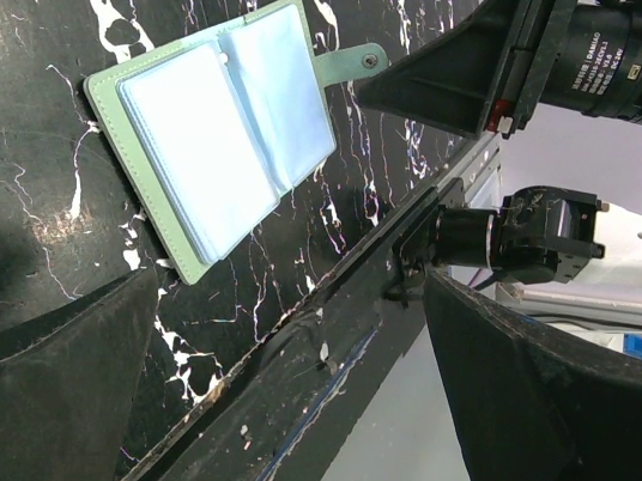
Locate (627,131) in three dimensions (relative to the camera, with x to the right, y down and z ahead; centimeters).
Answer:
(41.1, -14.8, 64.2)

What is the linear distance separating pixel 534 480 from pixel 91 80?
0.19 metres

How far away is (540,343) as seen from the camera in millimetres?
90

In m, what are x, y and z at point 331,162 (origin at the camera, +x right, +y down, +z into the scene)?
(0.007, -0.057, 0.340)

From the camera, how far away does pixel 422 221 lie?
18.93 inches

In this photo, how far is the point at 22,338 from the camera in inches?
3.37

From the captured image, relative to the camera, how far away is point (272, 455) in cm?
30.6

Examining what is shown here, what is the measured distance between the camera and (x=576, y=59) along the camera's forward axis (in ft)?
0.82

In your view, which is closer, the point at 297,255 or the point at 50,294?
the point at 50,294

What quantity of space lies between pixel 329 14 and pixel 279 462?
12.06 inches

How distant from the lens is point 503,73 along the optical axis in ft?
0.83

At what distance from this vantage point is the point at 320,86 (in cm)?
30.2

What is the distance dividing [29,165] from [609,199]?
74.6cm

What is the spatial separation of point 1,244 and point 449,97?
0.775 feet

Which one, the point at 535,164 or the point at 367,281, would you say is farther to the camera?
the point at 535,164

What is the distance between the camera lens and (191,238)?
22.2 centimetres

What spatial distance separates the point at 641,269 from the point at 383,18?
30.7 cm

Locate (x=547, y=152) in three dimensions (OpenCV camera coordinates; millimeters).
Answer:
(336, -131, 707)

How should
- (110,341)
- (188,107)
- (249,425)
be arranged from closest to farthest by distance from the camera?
(110,341) → (188,107) → (249,425)

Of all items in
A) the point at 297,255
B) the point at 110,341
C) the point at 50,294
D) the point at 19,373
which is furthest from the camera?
the point at 297,255

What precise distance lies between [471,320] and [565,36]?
0.667ft

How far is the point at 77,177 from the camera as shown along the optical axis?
18.2 cm
